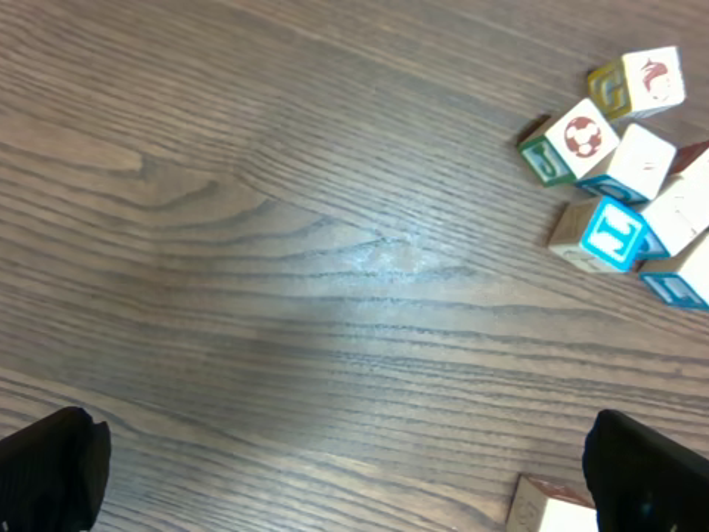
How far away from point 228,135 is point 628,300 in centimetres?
24.8

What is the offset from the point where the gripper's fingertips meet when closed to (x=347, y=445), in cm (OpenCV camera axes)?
(0.2, 6.3, 16.4)

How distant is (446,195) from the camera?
271mm

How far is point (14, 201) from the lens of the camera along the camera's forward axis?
0.759 feet

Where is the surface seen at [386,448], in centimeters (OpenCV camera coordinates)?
(1.7, 9.9, 26.2)

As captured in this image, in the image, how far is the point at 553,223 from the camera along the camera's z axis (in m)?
0.282

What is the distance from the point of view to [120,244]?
0.240 metres

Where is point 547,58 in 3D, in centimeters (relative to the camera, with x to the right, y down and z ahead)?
(11.2, -12.0, 28.3)

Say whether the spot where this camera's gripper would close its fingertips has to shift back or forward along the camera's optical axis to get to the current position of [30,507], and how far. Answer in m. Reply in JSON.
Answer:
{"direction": "back", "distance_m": 0.023}

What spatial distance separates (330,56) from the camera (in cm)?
26.1

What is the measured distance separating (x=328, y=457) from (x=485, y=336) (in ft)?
0.357

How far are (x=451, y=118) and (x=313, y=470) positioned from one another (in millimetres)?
207

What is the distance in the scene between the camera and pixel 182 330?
0.802 ft

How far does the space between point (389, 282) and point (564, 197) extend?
0.115 meters

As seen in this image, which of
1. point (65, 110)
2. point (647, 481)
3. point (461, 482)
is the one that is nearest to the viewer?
point (647, 481)

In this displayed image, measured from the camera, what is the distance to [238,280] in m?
0.250

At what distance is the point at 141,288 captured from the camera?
241 millimetres

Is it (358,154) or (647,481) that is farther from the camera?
(358,154)

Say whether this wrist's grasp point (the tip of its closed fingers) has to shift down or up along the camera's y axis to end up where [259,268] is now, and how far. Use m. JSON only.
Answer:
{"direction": "up", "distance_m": 0.033}

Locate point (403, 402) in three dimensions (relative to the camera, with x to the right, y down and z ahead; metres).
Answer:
(0.027, 0.075, 0.264)

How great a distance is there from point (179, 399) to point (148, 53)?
7.12 inches

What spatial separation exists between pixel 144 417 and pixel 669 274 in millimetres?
288

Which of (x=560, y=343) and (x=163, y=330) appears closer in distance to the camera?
(x=163, y=330)

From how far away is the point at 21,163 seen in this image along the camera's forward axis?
0.763ft

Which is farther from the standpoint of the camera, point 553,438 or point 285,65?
point 553,438

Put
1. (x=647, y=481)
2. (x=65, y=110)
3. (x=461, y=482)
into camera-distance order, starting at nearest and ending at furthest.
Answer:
(x=647, y=481)
(x=65, y=110)
(x=461, y=482)

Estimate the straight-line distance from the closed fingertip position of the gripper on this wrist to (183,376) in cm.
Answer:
17.2
